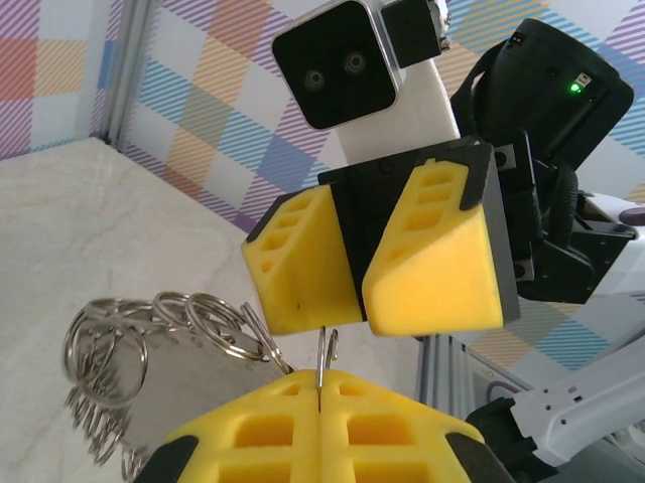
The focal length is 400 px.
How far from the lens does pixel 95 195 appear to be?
608 mm

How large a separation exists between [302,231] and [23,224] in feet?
1.730

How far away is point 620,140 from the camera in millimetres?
563

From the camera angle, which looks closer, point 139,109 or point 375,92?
point 375,92

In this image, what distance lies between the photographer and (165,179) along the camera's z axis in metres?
0.808

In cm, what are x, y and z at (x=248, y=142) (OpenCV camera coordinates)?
(-12.5, -18.4, 72.5)

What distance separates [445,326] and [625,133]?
25.20 inches

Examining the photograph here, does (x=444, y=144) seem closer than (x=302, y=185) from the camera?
Yes

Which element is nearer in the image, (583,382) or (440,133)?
(440,133)

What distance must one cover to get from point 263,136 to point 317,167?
0.113 m

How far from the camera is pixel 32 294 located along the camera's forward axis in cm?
43.9

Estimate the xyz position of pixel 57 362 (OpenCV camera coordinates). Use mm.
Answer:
(-263, 122, 397)

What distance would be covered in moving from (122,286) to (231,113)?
36.8 cm

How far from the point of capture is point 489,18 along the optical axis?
1.789 ft

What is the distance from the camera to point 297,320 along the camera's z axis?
0.395ft

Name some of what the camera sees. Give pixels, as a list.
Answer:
- keyring (144,367)

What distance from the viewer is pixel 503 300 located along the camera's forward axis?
0.340ft

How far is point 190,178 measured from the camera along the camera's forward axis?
2.596 ft
